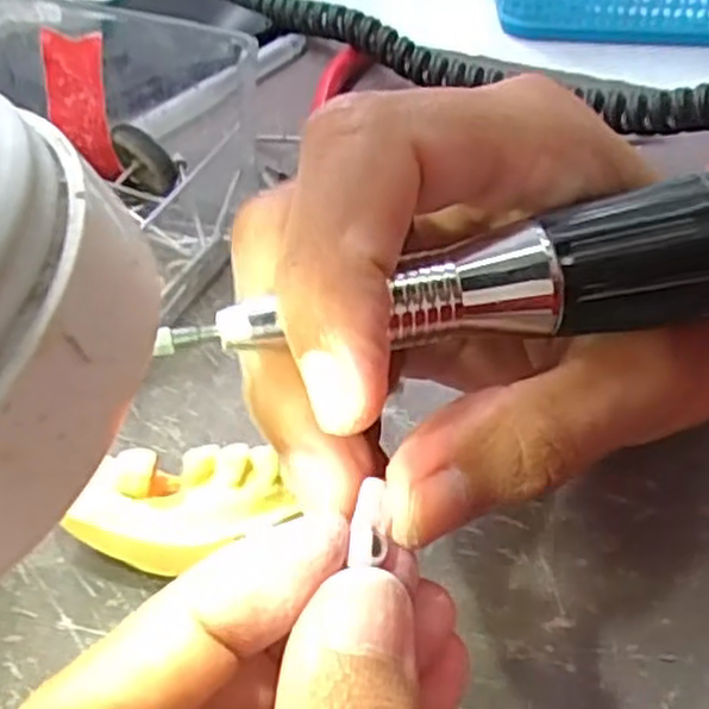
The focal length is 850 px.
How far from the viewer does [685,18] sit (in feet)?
1.277

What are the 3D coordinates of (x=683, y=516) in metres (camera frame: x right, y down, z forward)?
(0.084, 0.042, 0.206)

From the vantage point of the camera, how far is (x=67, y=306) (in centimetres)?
8.4

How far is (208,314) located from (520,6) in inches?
8.94

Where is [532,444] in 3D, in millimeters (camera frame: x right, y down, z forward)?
(29, 15, 134)

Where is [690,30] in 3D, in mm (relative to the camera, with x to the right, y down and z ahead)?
(158, -151, 391)

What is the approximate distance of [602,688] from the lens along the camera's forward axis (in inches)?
6.91

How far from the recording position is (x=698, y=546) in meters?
0.200

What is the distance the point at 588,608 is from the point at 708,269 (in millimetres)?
90

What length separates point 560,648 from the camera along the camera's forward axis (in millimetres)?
183

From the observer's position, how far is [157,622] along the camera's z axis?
0.381 feet

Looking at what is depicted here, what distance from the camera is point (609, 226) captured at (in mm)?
137

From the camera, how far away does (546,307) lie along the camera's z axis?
0.455 feet

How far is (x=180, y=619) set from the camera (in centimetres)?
11.6
